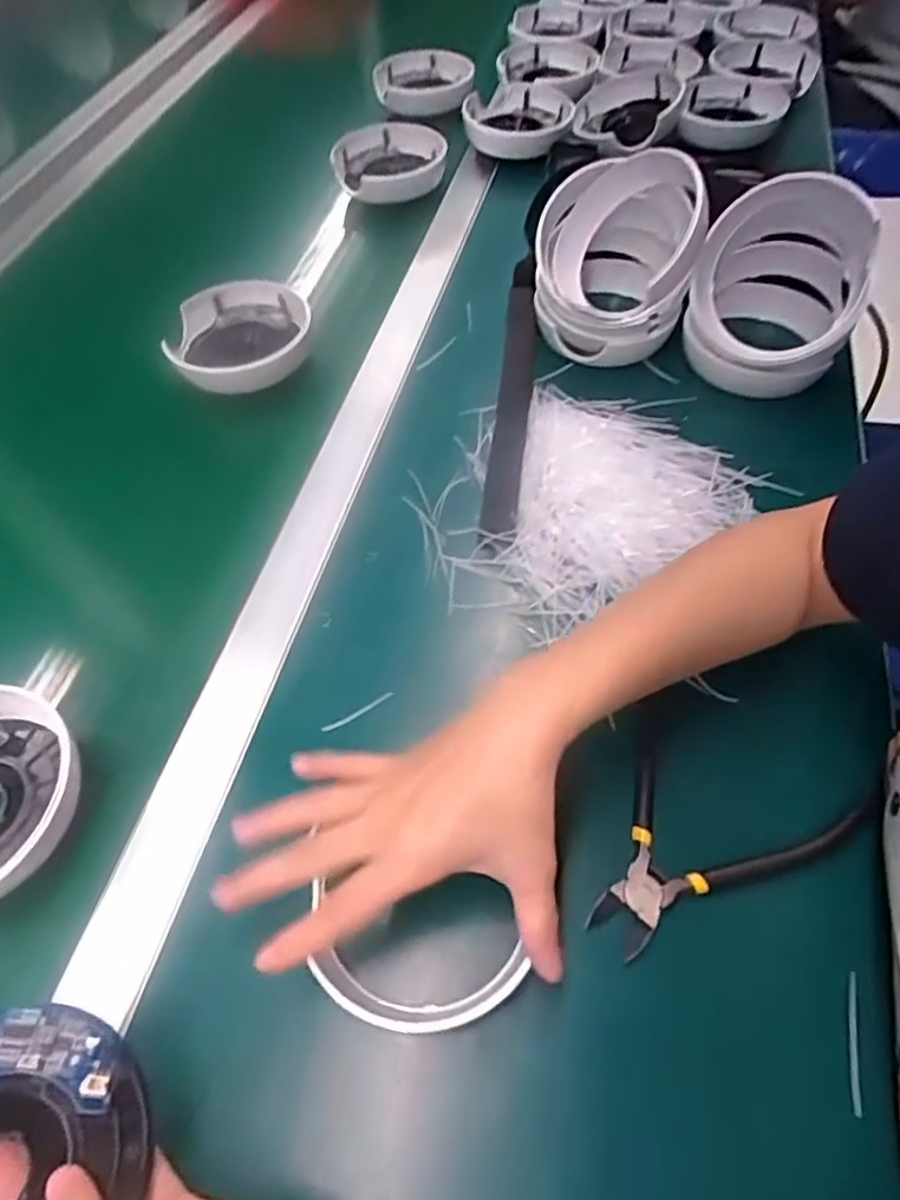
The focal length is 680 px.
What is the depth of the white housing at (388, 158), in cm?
73.0
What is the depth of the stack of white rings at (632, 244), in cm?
53.7
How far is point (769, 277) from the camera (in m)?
0.458
